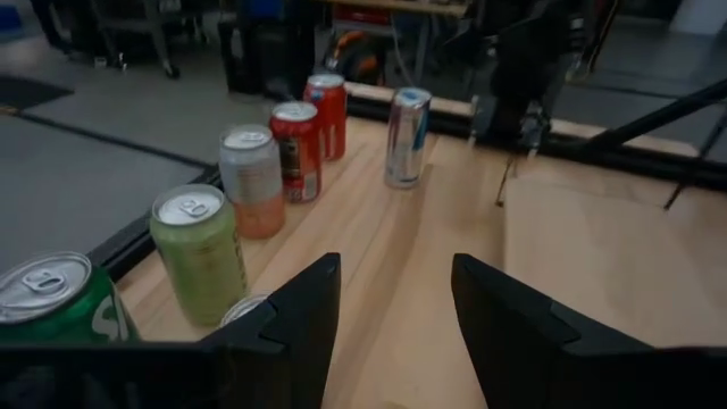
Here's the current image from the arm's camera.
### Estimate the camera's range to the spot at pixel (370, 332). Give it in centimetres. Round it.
About 35 centimetres.

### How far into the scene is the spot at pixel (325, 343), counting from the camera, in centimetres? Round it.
That's 8 centimetres.

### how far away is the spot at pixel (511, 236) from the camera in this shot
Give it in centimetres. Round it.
Roughly 41 centimetres from the viewpoint.

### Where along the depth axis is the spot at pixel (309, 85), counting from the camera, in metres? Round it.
About 0.54 metres from the camera.

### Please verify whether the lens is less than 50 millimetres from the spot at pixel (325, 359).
No.

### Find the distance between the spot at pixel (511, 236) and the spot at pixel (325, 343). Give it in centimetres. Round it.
37 centimetres

